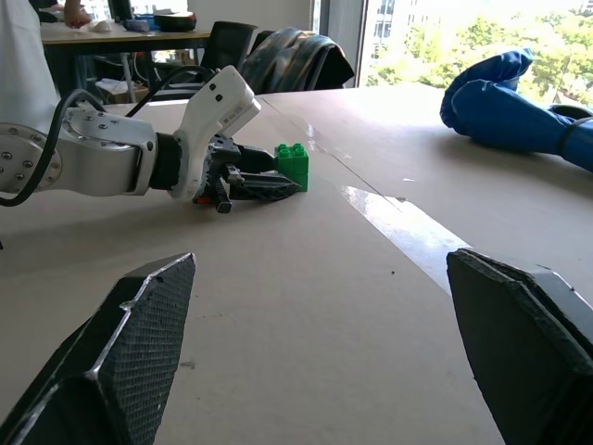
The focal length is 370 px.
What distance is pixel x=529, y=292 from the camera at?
Pixel x=529, y=292 sits about 70 mm away.

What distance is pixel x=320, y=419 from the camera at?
Pixel x=320, y=419 sits about 177 mm away.

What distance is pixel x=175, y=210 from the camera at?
Pixel x=175, y=210 sits about 339 mm away.

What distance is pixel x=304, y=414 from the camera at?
Pixel x=304, y=414 sits about 179 mm away.

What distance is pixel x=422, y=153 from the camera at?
Pixel x=422, y=153 sits about 473 mm away.

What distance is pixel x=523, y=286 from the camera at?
Pixel x=523, y=286 sits about 71 mm away.

